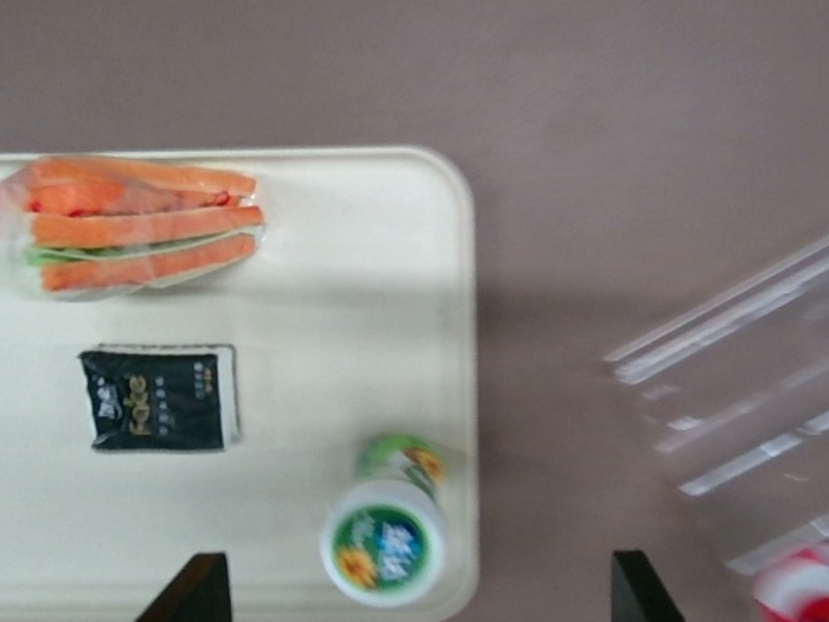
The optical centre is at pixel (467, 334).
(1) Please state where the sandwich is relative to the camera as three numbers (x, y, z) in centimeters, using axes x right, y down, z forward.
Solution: (-14.5, -4.6, 27.1)
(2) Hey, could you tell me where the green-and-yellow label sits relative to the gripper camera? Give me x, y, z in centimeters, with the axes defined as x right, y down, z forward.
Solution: (-3.7, 9.3, 29.0)
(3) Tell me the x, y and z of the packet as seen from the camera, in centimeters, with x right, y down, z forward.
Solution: (-16.0, 3.3, 33.5)
